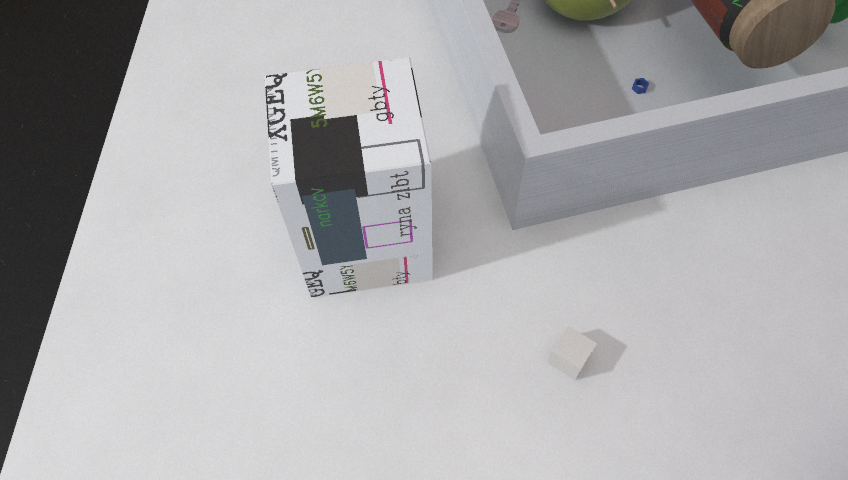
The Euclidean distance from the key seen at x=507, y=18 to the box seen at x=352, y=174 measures 258 millimetres.
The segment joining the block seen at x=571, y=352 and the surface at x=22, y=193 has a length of 1189 millimetres.
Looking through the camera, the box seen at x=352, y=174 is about 326 millimetres away.
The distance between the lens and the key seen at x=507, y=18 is 528 millimetres.
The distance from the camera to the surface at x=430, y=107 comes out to 497 millimetres.
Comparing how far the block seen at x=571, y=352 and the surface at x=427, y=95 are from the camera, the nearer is the block seen at x=571, y=352.
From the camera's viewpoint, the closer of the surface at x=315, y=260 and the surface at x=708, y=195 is the surface at x=315, y=260.
